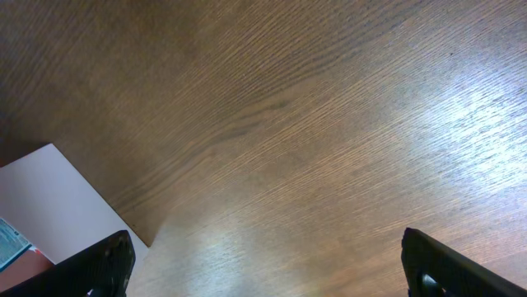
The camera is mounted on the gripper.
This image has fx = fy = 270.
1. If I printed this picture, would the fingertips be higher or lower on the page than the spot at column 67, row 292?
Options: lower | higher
higher
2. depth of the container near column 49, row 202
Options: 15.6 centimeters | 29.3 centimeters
29.3 centimeters
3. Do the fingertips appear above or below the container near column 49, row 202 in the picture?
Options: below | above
below
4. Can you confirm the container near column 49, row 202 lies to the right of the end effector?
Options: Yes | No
No
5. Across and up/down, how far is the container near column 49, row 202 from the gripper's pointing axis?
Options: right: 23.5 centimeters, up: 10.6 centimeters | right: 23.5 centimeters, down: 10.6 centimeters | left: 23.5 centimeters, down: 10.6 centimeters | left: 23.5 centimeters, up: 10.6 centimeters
left: 23.5 centimeters, down: 10.6 centimeters
